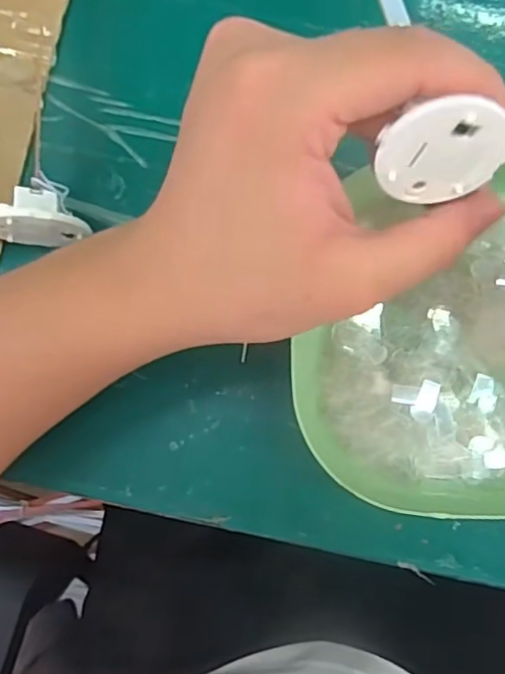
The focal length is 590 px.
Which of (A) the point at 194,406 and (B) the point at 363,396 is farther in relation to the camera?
(A) the point at 194,406

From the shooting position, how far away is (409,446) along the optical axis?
0.233 m

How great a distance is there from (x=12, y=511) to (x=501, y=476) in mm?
873

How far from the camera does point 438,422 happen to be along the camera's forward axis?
23.3 cm

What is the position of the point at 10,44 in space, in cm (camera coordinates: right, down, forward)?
(-10.3, -12.9, 29.1)

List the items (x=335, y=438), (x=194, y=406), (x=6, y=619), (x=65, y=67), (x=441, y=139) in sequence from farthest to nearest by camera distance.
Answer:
(x=6, y=619)
(x=65, y=67)
(x=194, y=406)
(x=335, y=438)
(x=441, y=139)

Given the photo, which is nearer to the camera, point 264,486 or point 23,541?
point 264,486

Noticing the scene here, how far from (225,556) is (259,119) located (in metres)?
0.350

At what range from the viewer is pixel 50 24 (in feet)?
0.966

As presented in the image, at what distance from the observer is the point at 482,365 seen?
23.4 cm

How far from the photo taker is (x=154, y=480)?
0.258 m

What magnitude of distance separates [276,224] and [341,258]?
0.021 metres

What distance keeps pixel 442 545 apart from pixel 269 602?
0.227 m

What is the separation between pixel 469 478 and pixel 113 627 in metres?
0.344

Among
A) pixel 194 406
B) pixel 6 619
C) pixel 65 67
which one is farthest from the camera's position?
pixel 6 619

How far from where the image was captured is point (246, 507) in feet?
0.822

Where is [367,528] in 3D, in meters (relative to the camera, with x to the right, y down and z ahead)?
(0.049, 0.081, 0.240)

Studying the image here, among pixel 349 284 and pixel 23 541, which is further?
pixel 23 541

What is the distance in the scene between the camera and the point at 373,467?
0.232 metres

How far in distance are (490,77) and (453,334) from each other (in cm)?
11.4

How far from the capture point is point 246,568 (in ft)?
1.401

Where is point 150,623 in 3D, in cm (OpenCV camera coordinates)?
(-6.9, 20.9, 44.2)

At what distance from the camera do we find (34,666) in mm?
461
